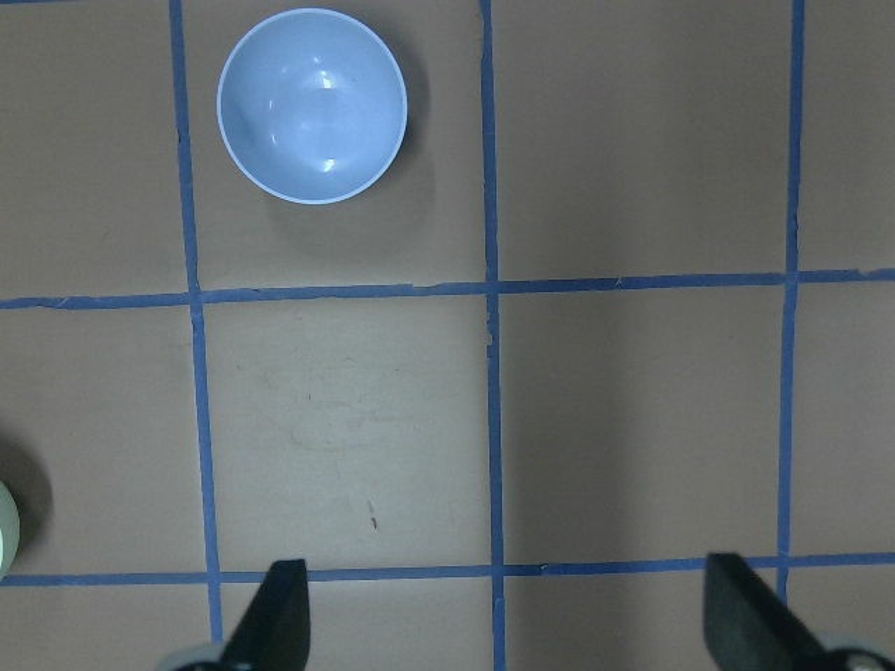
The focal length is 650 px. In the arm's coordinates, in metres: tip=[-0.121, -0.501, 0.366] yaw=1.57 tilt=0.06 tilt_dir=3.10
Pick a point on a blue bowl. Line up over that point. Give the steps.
Blue bowl: at (312, 94)
Where the gripper would land: (469, 383)
Offset right in the picture: about -0.118 m
Offset up in the picture: about 0.230 m
Picture right, in the arm's axes = (cos(yaw), sin(yaw)) = (cos(1.57), sin(1.57)) = (0.001, 1.000)
Picture up, in the arm's axes = (-sin(yaw), cos(yaw)) = (-1.000, 0.001)
Move = offset right * picture right + offset up * picture up = -0.118 * (0.001, 1.000) + 0.230 * (-1.000, 0.001) = (-0.230, -0.118) m
Target = tip + move = (-0.121, -0.501) + (-0.230, -0.118) = (-0.351, -0.619) m
Distance to move = sqrt((-0.230)^2 + (-0.118)^2) = 0.259 m
Lined up already (within 0.02 m)? 0.259 >= 0.02, so no
